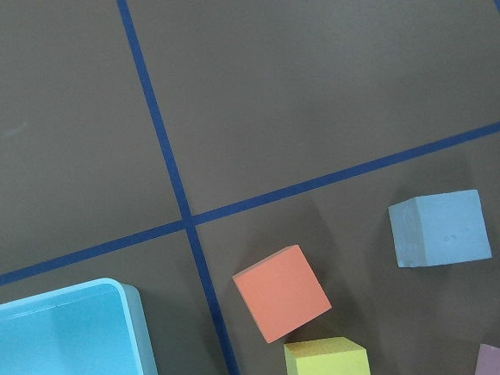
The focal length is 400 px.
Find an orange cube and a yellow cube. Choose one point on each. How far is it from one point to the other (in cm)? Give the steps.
Orange cube: at (280, 289), depth ≈ 33.7 cm
Yellow cube: at (328, 370), depth ≈ 32.7 cm
Gap across the image ≈ 7.4 cm
Depth gap = 33.7 − 32.7 = 1.0 cm
Straight-line distance = √(gap across the image² + depth gap²) = √(7.4² + 1.0²) = 7.5 cm
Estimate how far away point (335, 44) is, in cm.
42.9
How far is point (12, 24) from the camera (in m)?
0.419
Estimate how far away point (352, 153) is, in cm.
41.4
